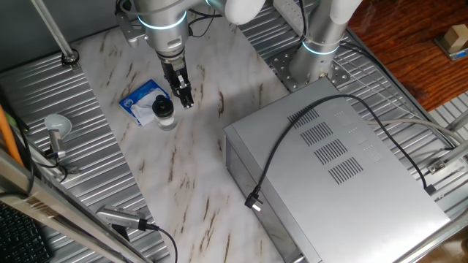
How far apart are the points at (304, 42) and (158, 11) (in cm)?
58.4
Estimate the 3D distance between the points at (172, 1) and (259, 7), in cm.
16.8
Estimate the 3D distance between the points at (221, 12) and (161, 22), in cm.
12.1
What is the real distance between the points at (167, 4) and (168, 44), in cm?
10.4
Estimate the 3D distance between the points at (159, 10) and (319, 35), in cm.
55.3
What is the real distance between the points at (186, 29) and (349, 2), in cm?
45.8
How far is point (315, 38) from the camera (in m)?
1.03
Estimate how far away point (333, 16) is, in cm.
93.7
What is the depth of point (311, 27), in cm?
101.8
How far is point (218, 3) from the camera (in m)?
0.63
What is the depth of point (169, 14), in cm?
65.6
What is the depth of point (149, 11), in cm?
64.0
